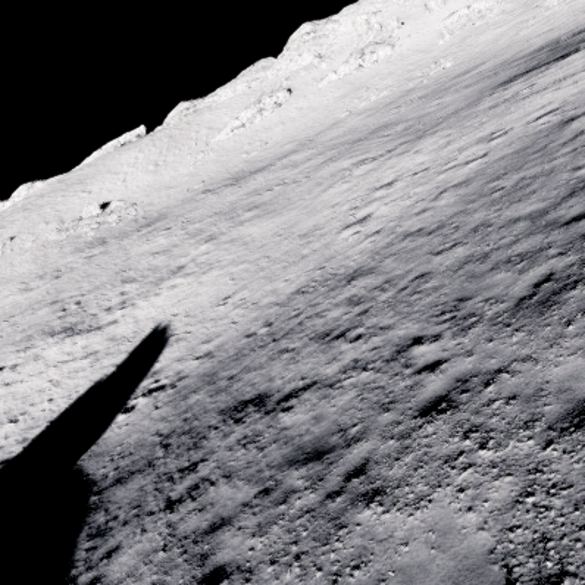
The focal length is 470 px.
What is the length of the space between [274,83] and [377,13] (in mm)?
19359

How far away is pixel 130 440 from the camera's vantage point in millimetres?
16090

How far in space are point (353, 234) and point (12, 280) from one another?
45352 mm

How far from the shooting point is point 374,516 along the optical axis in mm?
5821

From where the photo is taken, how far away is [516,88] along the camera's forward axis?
21981mm

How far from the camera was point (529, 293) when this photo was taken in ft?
24.2

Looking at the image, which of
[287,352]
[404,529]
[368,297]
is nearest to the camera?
[404,529]

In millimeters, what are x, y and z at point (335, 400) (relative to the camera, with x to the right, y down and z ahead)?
(859, 1939, 9101)

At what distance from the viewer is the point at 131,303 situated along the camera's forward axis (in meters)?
31.0

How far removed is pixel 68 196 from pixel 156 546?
64627 mm

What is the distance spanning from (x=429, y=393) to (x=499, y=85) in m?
25.6

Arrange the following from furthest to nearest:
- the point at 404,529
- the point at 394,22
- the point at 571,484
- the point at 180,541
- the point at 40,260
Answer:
the point at 394,22, the point at 40,260, the point at 180,541, the point at 404,529, the point at 571,484

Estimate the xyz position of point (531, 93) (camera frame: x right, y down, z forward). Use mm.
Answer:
(10987, -9143, 19426)

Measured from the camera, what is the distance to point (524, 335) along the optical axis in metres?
6.58

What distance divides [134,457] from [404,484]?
412 inches

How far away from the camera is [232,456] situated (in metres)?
10.2

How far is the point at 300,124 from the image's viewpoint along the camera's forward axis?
56386 mm

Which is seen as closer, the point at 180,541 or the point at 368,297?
the point at 180,541

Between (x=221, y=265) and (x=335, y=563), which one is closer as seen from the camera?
(x=335, y=563)

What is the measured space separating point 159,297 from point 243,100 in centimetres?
5050

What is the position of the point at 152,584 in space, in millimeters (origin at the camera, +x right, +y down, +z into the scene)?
(-2036, 4304, 8168)

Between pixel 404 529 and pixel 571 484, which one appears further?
pixel 404 529

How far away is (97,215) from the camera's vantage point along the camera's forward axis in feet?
190
